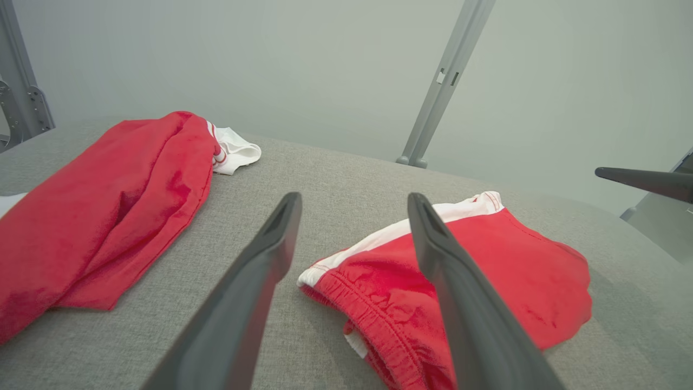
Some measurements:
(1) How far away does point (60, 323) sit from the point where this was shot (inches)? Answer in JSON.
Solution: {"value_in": 6.2}
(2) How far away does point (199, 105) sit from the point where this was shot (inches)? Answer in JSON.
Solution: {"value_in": 27.0}
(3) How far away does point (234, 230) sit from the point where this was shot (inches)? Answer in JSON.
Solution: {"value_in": 9.7}
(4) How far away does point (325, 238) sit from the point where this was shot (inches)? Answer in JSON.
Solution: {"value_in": 10.4}
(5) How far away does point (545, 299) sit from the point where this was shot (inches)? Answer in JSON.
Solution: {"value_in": 9.3}
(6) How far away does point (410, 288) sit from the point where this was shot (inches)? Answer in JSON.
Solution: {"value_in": 7.5}
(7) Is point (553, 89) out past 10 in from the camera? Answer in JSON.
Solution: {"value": true}
